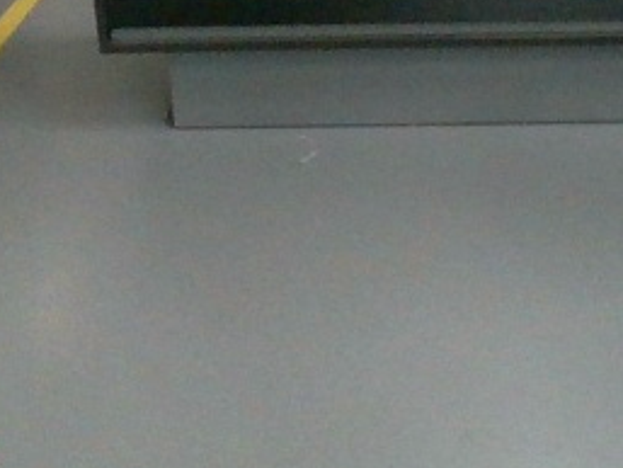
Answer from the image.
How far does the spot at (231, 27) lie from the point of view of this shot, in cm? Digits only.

148.5

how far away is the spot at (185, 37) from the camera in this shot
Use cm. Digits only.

149.0

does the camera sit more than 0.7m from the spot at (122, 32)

yes

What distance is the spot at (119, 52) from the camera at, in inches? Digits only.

58.9

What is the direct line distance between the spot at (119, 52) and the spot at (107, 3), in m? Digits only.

0.076

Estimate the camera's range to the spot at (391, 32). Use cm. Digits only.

149.0

